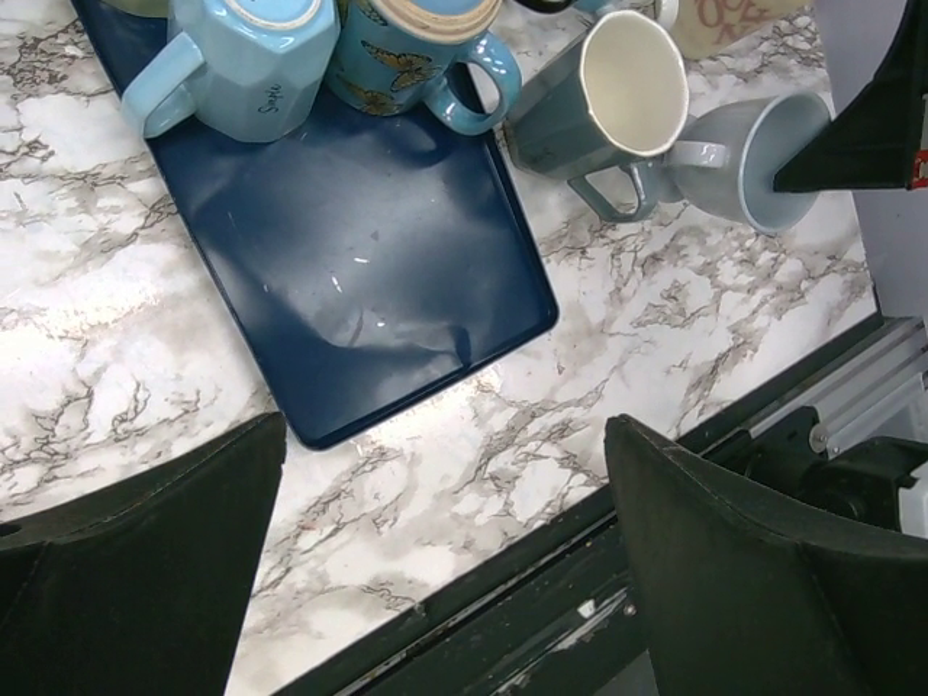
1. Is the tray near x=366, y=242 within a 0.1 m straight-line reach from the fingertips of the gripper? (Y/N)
N
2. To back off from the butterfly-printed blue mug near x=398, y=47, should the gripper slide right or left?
right
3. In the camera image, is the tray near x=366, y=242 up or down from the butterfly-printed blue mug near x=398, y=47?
down
